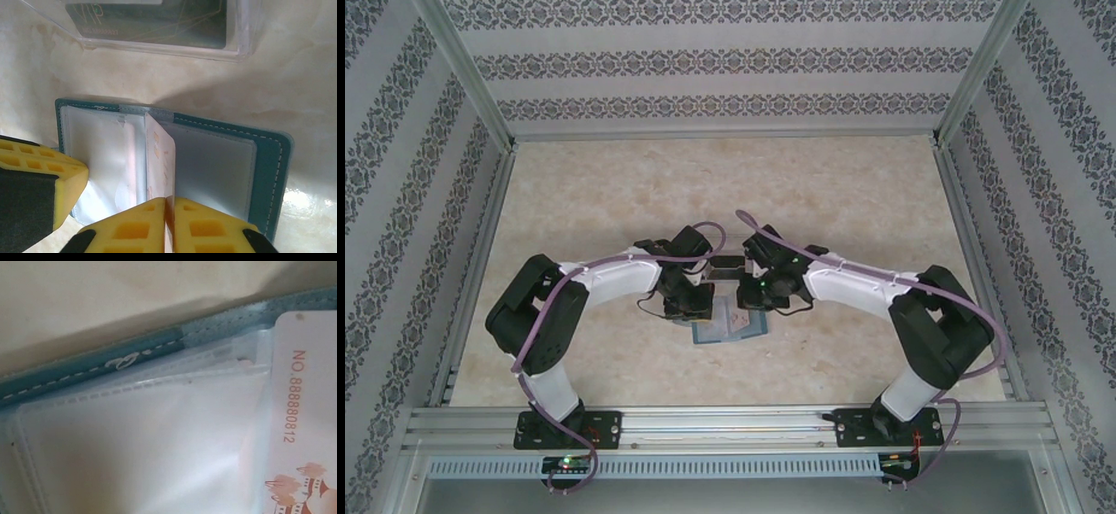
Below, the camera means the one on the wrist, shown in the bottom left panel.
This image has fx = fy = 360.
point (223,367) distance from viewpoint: 88 mm
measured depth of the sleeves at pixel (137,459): 84 mm
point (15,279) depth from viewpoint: 63 mm
